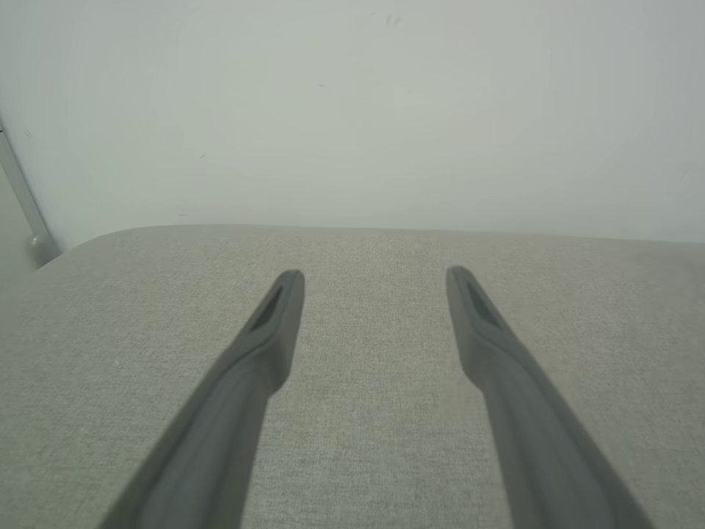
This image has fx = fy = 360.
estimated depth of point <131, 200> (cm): 70
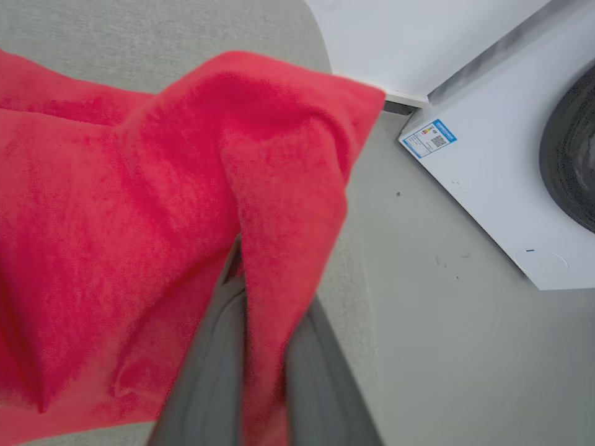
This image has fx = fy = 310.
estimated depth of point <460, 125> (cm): 72
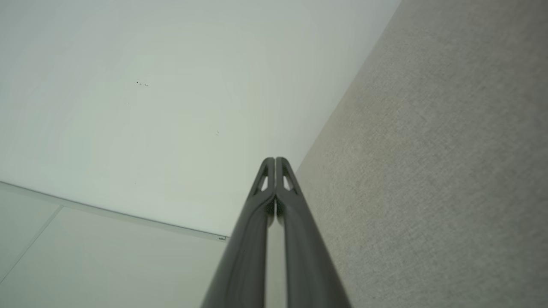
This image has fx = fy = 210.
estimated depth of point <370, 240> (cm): 21
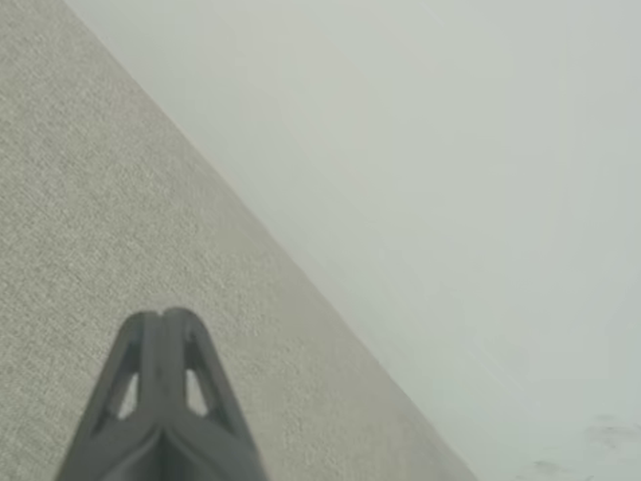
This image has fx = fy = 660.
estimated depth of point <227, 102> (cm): 63
